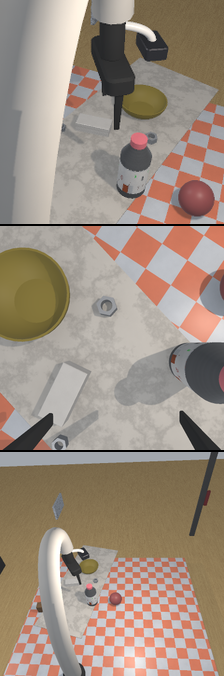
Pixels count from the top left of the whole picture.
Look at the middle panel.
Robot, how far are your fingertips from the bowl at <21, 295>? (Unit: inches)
Measured at the fingertips, my distance to the bowl at <21, 295> is 9.1 in.
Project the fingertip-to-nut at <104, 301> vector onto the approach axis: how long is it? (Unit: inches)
The forward distance from the fingertips along the approach axis to the nut at <104, 301> is 4.8 in.
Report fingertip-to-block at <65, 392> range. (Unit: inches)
The separation between the fingertips and the block at <65, 392> measures 5.0 in.
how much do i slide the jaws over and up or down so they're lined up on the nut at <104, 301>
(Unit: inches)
Aligning the claw with the nut at <104, 301> in the gripper's own frame takes 1.0 in left and 4.4 in up.
